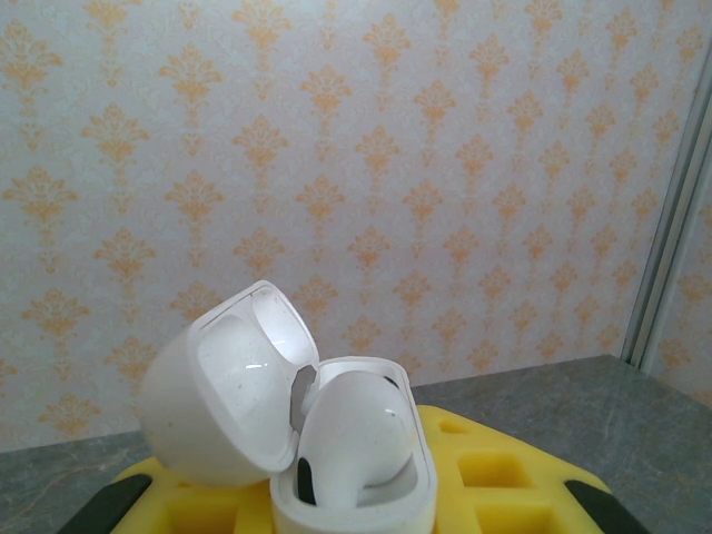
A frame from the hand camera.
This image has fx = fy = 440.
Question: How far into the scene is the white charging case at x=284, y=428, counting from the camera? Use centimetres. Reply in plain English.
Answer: By my estimate, the white charging case at x=284, y=428 is 6.5 cm from the camera.

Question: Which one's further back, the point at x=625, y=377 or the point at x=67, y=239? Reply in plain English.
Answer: Between the point at x=67, y=239 and the point at x=625, y=377, the one that lies farther from the camera is the point at x=625, y=377.

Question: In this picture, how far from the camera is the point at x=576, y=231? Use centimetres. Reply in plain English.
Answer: The distance between the camera and the point at x=576, y=231 comes out to 69.8 cm.

